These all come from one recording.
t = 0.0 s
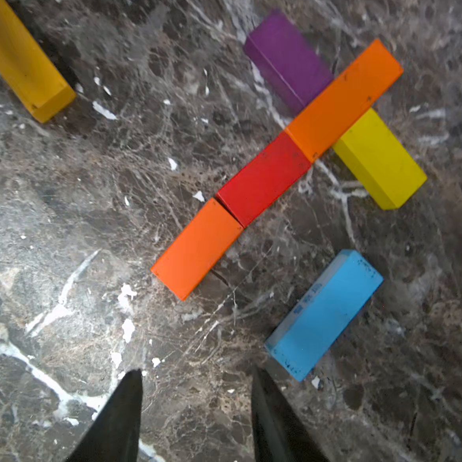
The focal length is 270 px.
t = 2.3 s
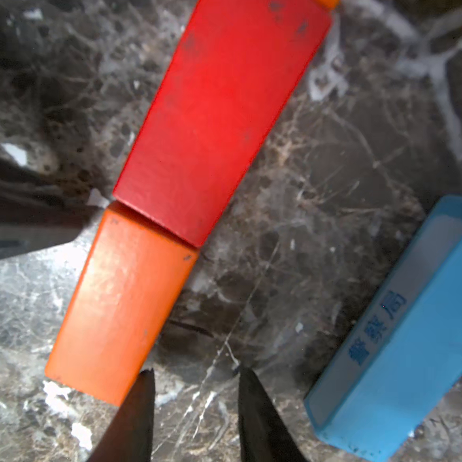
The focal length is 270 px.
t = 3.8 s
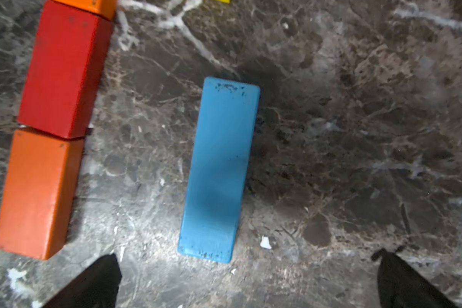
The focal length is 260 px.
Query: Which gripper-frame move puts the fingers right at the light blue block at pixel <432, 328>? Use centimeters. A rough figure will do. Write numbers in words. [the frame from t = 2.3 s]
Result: Right by seven centimetres, then up by three centimetres, then back by zero centimetres
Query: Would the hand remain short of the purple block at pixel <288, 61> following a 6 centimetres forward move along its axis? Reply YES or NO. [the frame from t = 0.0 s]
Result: YES
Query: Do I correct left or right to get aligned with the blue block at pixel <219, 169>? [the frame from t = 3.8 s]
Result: Left
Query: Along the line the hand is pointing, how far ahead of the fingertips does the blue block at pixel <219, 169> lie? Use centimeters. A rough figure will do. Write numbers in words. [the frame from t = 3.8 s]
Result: Four centimetres
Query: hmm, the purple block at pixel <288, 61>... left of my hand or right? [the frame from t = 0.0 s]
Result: Right
